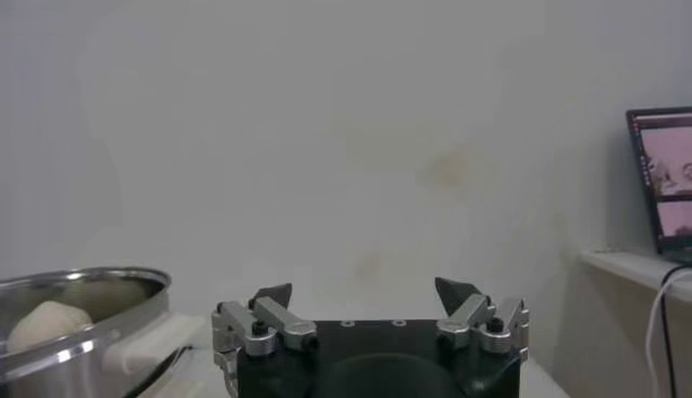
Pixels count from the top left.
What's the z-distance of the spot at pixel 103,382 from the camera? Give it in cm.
27.4
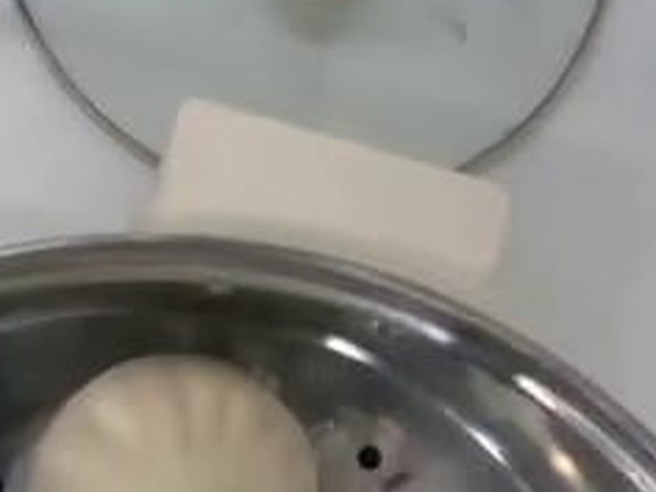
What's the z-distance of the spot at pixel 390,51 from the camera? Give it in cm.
42.6
